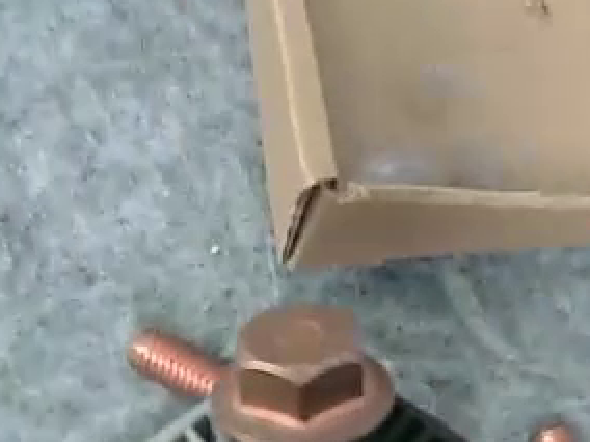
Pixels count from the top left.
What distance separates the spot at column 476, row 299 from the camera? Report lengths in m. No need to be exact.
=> 0.17 metres
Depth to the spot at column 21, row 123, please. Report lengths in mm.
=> 183 millimetres
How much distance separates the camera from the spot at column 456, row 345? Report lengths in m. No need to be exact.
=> 0.17 metres
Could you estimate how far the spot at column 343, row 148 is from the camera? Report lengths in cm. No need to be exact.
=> 18 centimetres
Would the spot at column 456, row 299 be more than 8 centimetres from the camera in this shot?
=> yes
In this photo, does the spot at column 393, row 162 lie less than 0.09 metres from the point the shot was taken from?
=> no
